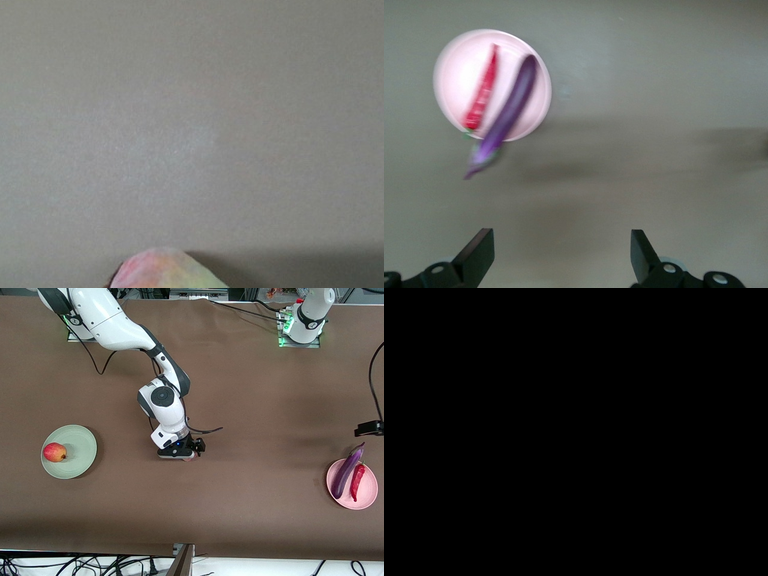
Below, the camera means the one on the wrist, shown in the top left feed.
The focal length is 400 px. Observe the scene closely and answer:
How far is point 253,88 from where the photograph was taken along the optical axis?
0.193 metres

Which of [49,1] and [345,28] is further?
[49,1]

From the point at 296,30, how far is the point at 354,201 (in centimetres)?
8.4

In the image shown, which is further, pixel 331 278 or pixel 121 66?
pixel 121 66

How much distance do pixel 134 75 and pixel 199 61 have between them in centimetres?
3.4

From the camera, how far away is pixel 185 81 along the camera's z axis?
0.653 ft

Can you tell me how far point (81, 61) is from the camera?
0.210 metres

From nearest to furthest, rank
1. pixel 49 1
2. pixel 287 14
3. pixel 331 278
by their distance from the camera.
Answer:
1. pixel 331 278
2. pixel 287 14
3. pixel 49 1

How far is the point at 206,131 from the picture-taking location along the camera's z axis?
0.634ft

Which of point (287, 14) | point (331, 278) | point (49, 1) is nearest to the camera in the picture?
point (331, 278)

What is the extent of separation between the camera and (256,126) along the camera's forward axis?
0.190 meters

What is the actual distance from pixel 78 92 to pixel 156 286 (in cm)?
11.8

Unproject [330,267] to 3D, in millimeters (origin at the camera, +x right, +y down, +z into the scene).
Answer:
(60, 54, 175)

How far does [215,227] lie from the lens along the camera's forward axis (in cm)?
18.5

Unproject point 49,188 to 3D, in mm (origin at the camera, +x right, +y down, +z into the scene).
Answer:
(-74, 23, 201)

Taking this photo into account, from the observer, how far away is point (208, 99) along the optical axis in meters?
0.196

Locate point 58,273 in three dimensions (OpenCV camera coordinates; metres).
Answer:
(-0.067, 0.065, 0.193)

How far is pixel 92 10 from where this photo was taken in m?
0.214

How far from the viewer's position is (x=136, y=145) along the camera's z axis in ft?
0.649

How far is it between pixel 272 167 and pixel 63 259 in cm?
11.1

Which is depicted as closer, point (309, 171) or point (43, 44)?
point (309, 171)

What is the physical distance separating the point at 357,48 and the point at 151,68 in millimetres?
97

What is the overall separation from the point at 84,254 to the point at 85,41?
0.111 m
